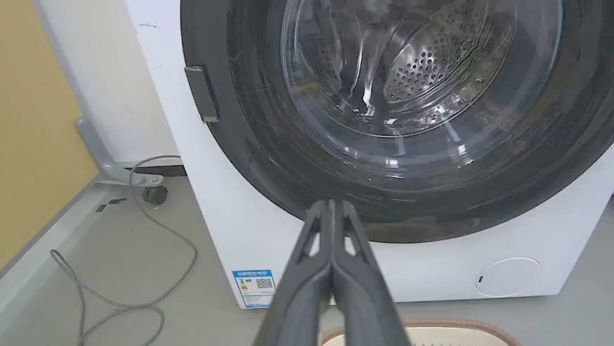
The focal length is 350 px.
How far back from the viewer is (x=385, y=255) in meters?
0.546

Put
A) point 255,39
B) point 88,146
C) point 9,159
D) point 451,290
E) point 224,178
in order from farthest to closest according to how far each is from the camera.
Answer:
point 88,146
point 9,159
point 451,290
point 224,178
point 255,39

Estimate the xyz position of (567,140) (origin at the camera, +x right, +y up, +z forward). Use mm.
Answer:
(301, 39, 368)

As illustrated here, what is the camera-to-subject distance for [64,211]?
3.140 ft

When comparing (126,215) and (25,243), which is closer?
(25,243)

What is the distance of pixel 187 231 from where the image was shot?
92.8 centimetres

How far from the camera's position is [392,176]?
0.457 metres

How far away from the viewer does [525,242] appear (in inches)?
20.11

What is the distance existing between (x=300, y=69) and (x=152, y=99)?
0.732m

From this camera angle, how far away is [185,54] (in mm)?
369

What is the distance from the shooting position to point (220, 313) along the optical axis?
70.1 centimetres

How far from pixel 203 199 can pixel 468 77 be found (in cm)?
39.9

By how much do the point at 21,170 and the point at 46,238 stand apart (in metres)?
0.192

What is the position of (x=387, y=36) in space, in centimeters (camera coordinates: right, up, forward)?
(9.4, 16.1, 40.5)

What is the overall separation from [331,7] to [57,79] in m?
0.871

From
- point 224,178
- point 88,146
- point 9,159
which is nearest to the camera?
point 224,178

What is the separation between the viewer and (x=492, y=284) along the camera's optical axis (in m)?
0.574

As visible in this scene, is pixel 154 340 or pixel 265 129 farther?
pixel 154 340

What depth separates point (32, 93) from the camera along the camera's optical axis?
875 mm

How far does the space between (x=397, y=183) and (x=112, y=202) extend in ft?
3.193

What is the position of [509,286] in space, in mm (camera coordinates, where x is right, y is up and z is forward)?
(363, -204, 573)

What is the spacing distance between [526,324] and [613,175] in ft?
1.030

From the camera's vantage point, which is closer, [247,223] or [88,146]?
[247,223]
